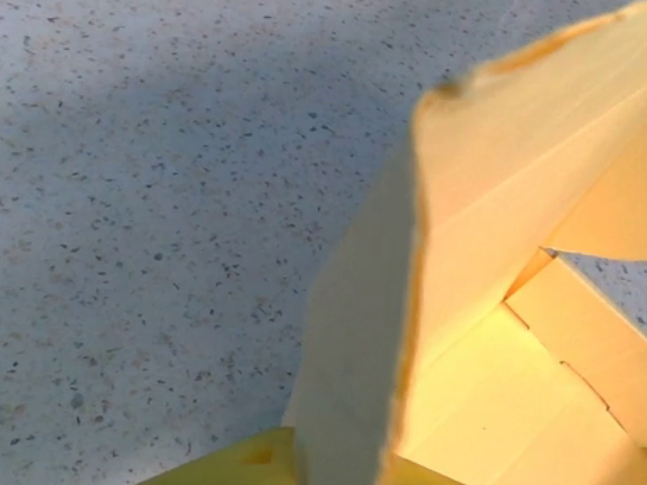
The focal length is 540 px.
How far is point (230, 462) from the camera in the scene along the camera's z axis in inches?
2.94

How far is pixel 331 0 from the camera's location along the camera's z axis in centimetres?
32.3

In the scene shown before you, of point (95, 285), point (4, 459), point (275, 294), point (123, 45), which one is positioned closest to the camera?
point (4, 459)

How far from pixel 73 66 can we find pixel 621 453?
0.297 m

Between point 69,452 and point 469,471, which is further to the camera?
point 469,471

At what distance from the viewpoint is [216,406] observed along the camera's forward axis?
196mm

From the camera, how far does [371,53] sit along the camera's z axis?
31.1cm

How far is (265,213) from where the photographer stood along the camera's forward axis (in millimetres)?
241

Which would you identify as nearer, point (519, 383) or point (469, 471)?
point (469, 471)

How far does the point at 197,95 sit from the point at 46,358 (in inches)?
5.51

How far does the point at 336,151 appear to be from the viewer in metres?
0.269

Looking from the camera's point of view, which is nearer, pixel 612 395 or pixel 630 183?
pixel 630 183

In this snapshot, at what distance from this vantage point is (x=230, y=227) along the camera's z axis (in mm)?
232

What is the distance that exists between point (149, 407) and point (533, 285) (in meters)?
0.164

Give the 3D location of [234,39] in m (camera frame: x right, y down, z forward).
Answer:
(-0.047, -0.107, 0.285)

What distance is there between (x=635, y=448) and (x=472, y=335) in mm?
84

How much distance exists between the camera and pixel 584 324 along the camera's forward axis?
0.755 feet

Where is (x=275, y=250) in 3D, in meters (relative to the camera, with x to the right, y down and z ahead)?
(-0.021, 0.003, 0.234)

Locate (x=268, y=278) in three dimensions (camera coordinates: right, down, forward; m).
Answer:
(-0.023, 0.015, 0.226)

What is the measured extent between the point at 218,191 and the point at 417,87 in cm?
13.7

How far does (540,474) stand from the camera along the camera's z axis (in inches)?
8.60

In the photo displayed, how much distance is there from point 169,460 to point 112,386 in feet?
0.109

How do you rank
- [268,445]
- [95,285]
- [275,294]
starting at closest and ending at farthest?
[268,445] < [95,285] < [275,294]
